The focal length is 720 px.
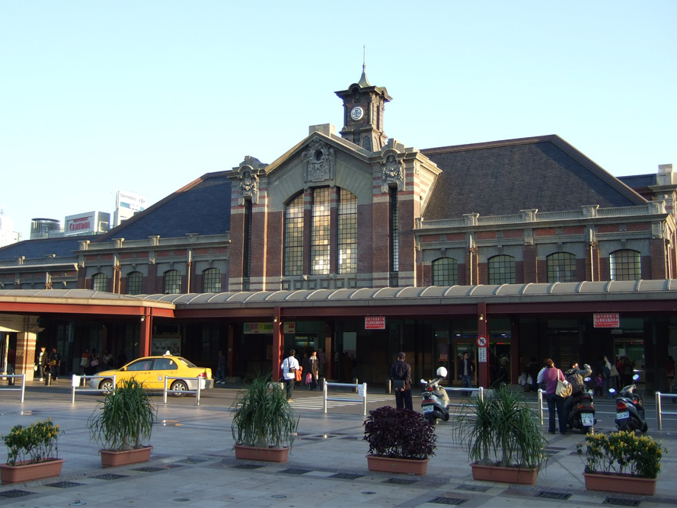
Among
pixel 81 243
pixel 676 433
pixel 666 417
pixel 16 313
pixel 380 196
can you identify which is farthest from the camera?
pixel 81 243

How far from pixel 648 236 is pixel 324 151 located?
18907mm

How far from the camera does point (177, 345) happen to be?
1766 inches

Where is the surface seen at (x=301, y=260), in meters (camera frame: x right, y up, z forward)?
(-2.24, -0.37, 44.16)

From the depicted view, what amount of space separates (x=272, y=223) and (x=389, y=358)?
11699 millimetres

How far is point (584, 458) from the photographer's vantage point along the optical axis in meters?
13.7

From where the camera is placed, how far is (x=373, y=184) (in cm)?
4247

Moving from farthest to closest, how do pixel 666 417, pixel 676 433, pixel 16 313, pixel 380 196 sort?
pixel 380 196
pixel 16 313
pixel 666 417
pixel 676 433

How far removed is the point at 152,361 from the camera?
96.9ft

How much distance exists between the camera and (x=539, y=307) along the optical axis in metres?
29.2

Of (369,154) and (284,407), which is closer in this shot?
(284,407)

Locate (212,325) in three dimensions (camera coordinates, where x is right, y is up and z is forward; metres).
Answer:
(-7.91, -4.50, 45.39)

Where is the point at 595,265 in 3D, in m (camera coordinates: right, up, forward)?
(13.12, -0.58, 37.16)

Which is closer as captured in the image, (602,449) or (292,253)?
(602,449)

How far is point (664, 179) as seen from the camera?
4073cm

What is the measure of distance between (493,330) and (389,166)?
11.4m

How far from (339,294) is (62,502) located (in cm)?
2458

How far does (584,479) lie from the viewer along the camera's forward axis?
11.4 m

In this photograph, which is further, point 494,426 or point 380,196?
point 380,196

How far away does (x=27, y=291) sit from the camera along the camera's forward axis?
115ft

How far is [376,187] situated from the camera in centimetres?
4235

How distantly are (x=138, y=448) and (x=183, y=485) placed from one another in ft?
6.88

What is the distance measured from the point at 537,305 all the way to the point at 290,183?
799 inches
